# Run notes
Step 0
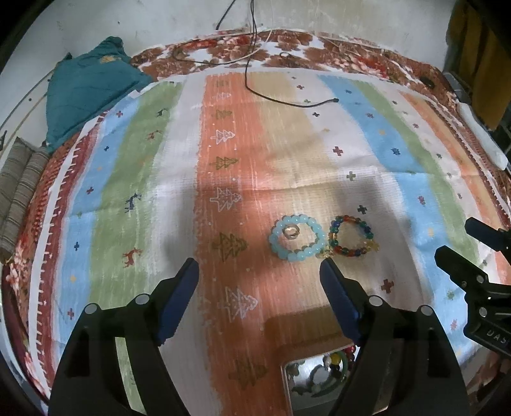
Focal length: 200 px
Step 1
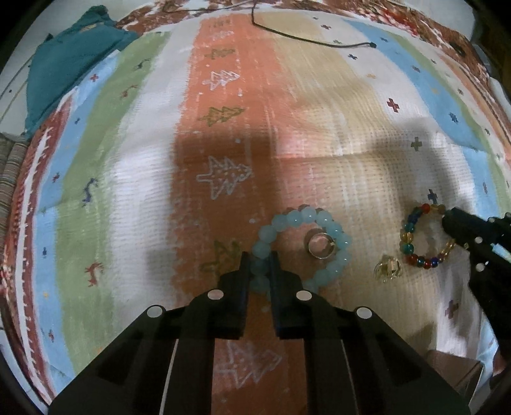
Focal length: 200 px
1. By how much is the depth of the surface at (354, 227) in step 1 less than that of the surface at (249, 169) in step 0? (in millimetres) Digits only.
152
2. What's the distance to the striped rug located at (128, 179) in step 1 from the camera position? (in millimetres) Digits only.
144
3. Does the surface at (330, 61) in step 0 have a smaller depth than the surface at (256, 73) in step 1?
Nope.
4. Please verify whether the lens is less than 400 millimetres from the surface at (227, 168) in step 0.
Yep.
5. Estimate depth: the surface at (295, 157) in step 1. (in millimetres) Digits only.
147
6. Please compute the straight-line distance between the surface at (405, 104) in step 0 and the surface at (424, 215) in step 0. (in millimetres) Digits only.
446
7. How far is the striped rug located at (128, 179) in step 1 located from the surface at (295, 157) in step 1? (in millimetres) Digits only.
144
